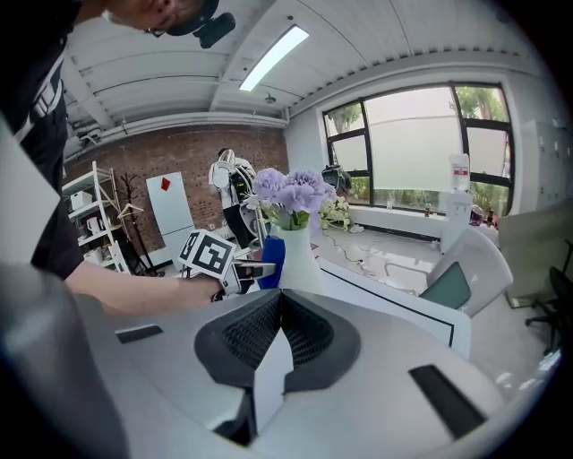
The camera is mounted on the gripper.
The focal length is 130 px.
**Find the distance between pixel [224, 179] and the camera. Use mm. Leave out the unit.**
395

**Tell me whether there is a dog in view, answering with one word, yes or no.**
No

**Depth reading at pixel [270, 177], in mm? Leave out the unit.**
174

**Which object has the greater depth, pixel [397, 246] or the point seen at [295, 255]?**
pixel [397, 246]

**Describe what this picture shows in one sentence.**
A fisheye view from a gripper shows a person near a table with purple flowers in a pale vase, in a bright room with a brick wall and large windows.

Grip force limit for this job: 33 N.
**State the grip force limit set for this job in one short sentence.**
The grip force limit is 33 N.

